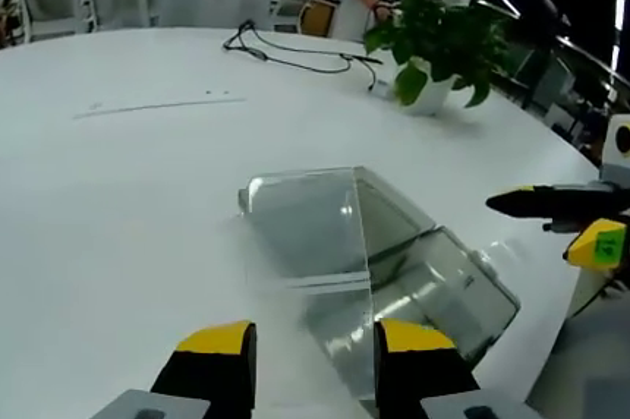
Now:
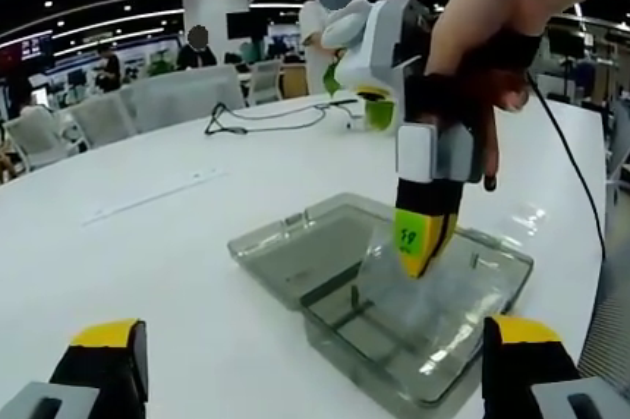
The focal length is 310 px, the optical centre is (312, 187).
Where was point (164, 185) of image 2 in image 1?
[171, 93]
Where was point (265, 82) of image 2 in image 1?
[290, 10]
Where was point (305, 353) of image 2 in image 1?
[297, 331]
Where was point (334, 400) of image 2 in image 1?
[318, 387]
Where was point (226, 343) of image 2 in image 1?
[218, 301]
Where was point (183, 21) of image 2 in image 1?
out of view
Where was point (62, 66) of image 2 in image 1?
out of view
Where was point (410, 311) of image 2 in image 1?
[400, 312]
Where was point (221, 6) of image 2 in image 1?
out of view
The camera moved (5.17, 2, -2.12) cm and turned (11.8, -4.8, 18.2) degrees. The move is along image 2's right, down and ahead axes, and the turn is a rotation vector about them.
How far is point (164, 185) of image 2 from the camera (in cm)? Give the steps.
Same point in image 1: (171, 93)
Lens distortion: too large to triangulate
Depth by eye ≈ 51.9 cm
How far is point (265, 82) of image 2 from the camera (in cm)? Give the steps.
Same point in image 1: (290, 10)
Lens distortion: too large to triangulate
Depth by eye ≈ 295.8 cm
